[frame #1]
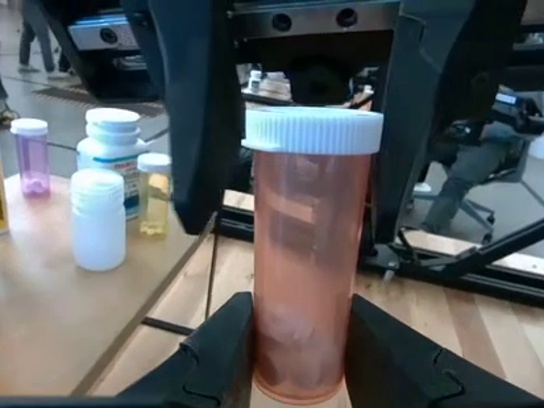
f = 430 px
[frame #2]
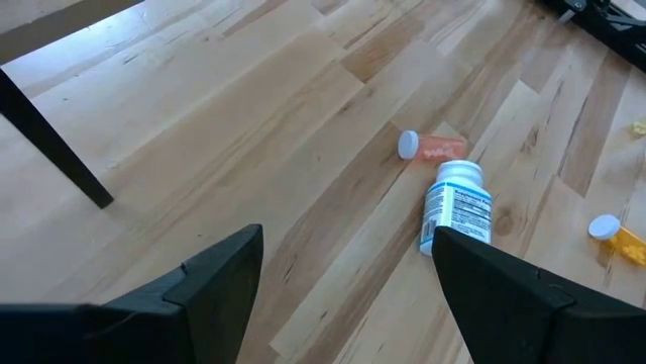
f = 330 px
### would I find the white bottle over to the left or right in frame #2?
right

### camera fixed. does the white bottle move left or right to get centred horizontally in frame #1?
right

